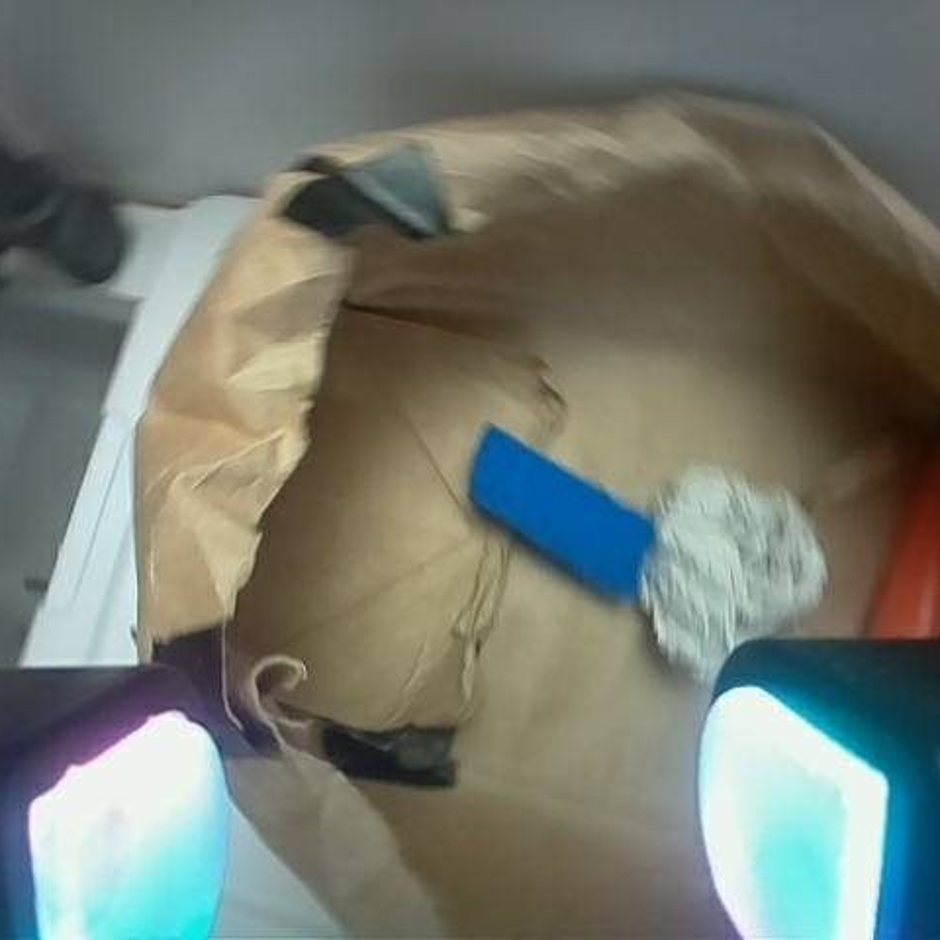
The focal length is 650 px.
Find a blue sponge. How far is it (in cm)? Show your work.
Location: (590, 533)
Endpoints: (474, 464), (641, 564)
Span in pixels = sqrt((641 - 474)**2 + (564 - 464)**2) = 195 px
True span ~ 6.6 cm
Distance from the camera = focal length * true span / span in pixels = 650 * 6.6 / 195 = 22.0 cm
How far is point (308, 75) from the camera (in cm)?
20.8
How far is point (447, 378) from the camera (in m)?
0.25
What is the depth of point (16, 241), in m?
0.27
